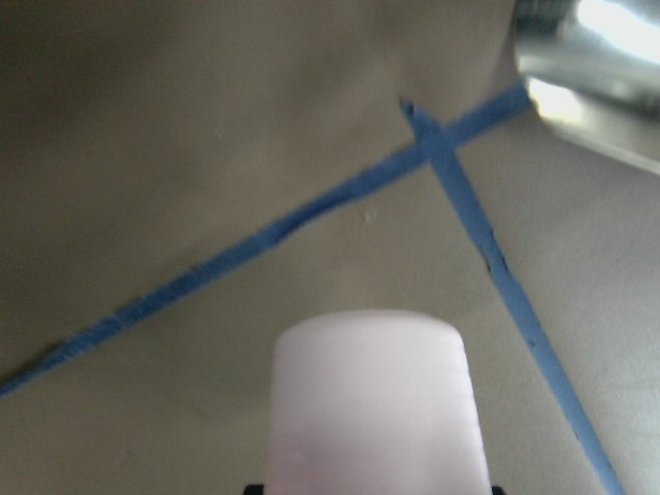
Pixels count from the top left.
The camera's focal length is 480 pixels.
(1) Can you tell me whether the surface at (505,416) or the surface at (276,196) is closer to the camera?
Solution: surface at (276,196)
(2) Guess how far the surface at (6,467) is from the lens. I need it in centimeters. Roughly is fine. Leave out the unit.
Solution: 28
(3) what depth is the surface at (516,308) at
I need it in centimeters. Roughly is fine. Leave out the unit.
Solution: 22
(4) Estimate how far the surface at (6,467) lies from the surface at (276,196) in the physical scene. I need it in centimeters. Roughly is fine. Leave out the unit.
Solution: 25
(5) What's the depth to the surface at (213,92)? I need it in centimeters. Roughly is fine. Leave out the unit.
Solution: 16
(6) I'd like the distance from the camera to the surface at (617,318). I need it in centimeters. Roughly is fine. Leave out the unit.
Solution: 22
